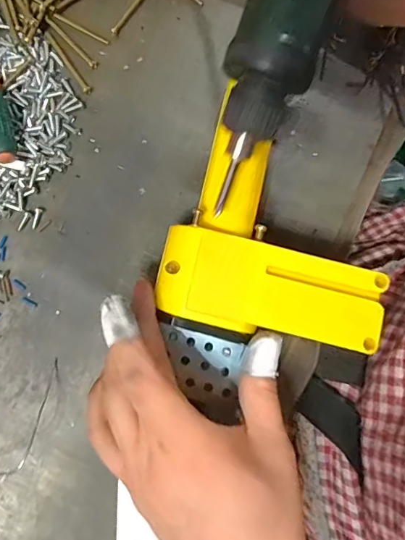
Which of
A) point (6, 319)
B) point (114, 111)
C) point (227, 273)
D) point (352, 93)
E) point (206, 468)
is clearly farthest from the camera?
point (352, 93)

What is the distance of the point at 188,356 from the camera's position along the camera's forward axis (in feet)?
0.796

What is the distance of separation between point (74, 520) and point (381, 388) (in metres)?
0.189

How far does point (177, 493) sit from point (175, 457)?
0.048 ft

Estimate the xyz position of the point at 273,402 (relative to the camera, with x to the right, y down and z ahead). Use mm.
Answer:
(32, 62, 221)

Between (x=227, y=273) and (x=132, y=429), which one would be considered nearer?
(x=132, y=429)

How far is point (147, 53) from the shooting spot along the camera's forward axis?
11.39 inches

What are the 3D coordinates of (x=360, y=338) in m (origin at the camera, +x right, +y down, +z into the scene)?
(0.078, 0.033, 0.238)

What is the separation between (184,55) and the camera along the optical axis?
294 millimetres

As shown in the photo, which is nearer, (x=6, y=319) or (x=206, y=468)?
(x=206, y=468)

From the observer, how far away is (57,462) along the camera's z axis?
0.248 m

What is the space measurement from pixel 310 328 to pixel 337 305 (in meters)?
0.019

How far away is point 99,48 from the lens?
28.3 centimetres

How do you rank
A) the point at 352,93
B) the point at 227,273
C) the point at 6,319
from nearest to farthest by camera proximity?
the point at 227,273 → the point at 6,319 → the point at 352,93

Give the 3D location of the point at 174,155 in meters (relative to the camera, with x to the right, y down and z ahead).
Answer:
(-0.019, -0.077, 0.282)

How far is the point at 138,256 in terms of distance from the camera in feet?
0.892

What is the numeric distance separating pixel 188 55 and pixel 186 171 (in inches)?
3.50

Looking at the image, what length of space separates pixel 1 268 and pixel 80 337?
66 mm

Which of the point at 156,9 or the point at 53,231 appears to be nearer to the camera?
the point at 53,231

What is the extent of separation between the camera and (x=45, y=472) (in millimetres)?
246

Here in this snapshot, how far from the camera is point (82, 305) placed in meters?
0.262

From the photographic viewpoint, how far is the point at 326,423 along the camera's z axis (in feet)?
1.005

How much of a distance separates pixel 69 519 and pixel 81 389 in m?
0.068
